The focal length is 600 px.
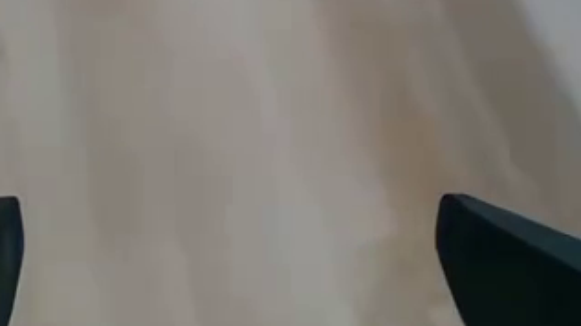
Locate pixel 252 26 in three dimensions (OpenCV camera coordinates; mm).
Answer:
(-30, -102, 445)

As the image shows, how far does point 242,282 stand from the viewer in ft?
1.254

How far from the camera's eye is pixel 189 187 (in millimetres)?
397

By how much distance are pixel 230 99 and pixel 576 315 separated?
0.355 meters

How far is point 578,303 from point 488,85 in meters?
0.394

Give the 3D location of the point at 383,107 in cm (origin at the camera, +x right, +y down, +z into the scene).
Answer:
(6.3, -4.0, 43.7)

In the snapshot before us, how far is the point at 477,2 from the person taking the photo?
0.478 meters

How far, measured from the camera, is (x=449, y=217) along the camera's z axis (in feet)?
0.362

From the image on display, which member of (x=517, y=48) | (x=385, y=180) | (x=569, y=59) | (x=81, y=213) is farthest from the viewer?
(x=517, y=48)

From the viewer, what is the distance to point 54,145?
392mm

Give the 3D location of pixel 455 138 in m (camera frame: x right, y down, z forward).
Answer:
(0.110, -0.018, 0.437)

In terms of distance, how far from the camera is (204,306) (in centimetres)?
37.4

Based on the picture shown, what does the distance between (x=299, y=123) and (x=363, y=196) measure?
0.214 feet

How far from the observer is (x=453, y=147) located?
17.10 inches

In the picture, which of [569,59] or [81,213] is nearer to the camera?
[569,59]

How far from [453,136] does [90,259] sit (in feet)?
0.849

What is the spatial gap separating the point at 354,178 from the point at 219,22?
0.151 metres

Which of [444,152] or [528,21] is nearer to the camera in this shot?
[528,21]

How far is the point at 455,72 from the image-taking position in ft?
1.492

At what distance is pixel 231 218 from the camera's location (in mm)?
395

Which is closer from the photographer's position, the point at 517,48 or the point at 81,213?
the point at 81,213

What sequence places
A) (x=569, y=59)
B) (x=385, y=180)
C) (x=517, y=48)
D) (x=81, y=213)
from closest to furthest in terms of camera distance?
(x=569, y=59)
(x=81, y=213)
(x=385, y=180)
(x=517, y=48)

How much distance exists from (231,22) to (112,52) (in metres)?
0.092
